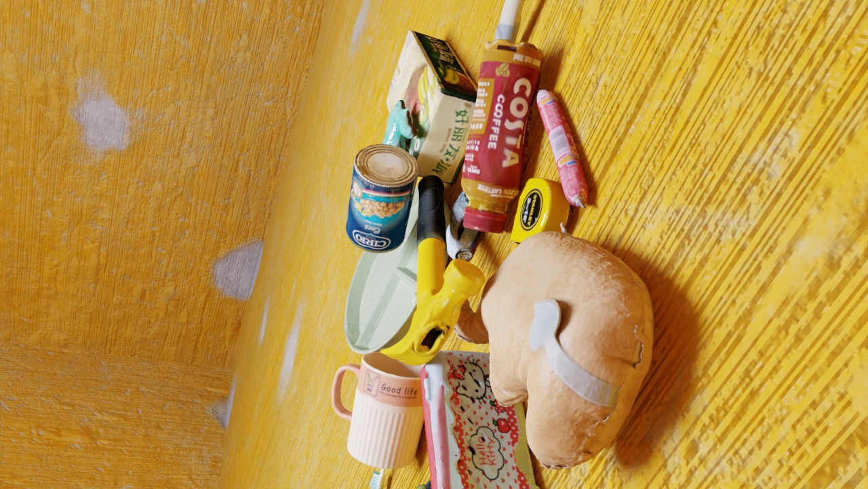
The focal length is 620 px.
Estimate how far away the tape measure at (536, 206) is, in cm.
51.8
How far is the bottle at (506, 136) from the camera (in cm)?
59.0
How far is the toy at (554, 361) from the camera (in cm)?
45.0
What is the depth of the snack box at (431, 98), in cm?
81.9
